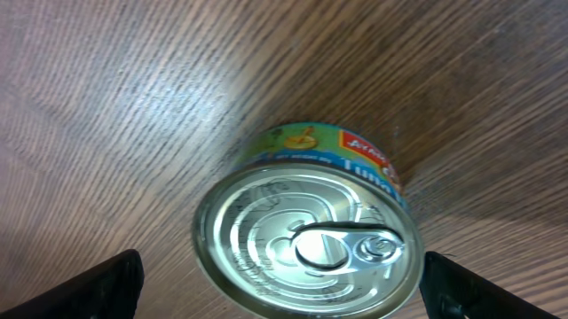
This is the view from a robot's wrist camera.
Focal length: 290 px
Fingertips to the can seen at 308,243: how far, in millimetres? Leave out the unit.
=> 12
